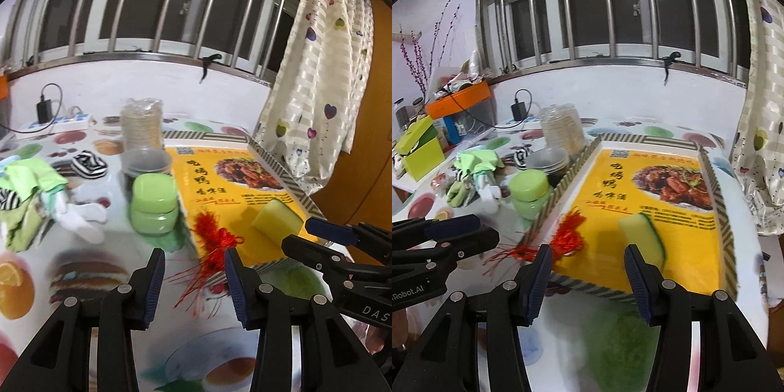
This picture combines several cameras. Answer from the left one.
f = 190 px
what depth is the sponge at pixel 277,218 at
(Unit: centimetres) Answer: 21.3 cm from the camera.
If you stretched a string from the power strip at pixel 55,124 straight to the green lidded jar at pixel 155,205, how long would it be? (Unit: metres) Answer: My estimate is 0.453 m.
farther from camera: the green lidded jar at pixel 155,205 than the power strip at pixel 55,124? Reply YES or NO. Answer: NO.
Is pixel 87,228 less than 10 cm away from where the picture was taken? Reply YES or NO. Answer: NO.
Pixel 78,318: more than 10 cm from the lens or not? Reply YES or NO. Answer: NO.
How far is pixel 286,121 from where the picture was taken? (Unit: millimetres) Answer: Looks like 617 mm.
